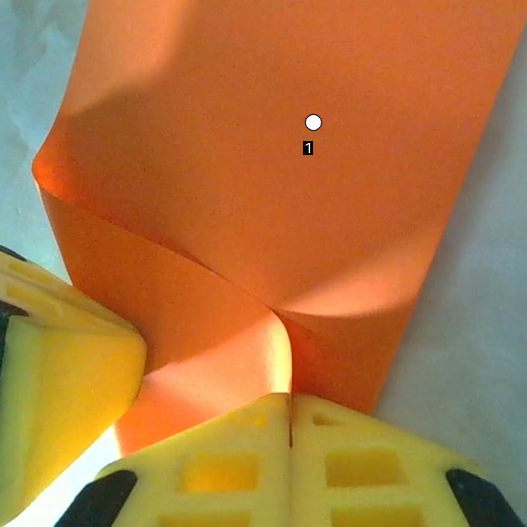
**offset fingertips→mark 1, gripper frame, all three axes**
Right 0 inches, up 2 inches and forward 1 inch

